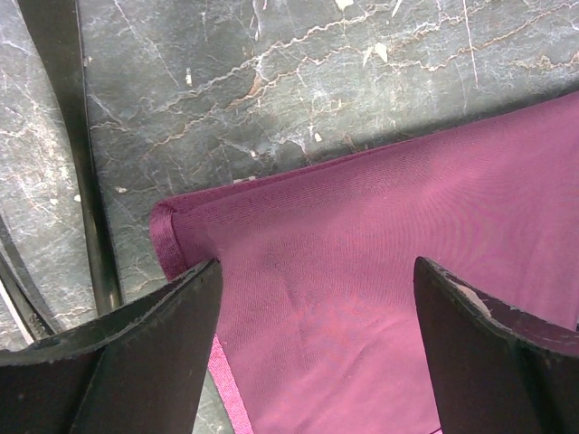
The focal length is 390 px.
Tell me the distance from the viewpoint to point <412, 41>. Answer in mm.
155 millimetres

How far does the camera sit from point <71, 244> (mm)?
145 millimetres

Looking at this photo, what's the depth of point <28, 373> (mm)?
54 millimetres

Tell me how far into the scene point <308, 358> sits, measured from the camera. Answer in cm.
20.3 centimetres

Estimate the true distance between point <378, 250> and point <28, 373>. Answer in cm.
15.6 centimetres

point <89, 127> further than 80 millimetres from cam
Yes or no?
yes

